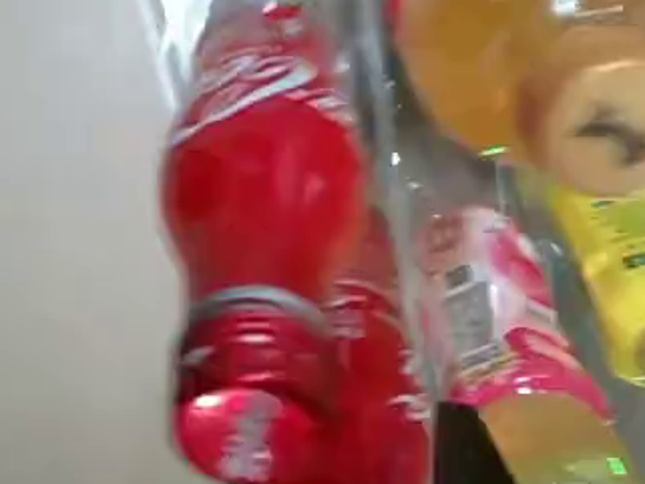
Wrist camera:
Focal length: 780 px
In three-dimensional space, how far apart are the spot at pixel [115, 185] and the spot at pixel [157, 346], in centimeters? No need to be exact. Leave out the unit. 13
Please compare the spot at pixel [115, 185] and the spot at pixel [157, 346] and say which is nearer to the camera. spot at pixel [115, 185]
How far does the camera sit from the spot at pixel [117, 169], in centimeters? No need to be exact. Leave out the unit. 48
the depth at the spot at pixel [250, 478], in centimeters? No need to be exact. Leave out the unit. 13
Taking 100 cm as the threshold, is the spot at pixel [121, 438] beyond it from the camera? No
